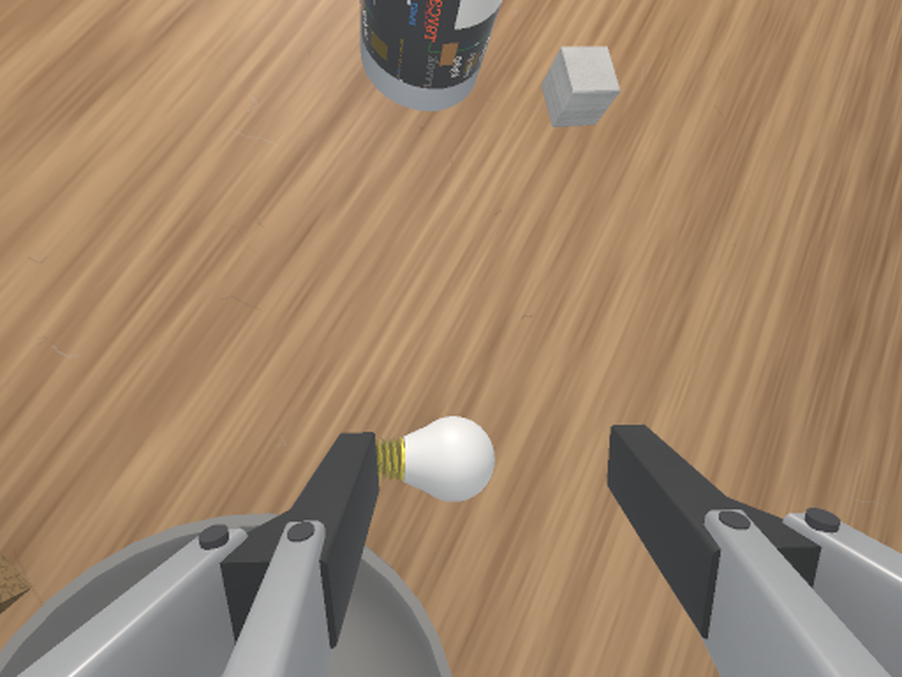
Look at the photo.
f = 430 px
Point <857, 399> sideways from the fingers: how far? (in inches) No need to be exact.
8 to the right
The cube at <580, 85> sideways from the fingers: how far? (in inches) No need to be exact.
2 to the right
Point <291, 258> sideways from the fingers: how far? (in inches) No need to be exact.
3 to the left
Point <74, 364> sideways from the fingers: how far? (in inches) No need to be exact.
6 to the left
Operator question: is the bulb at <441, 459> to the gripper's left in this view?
yep
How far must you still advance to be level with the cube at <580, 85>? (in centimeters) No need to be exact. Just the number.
12
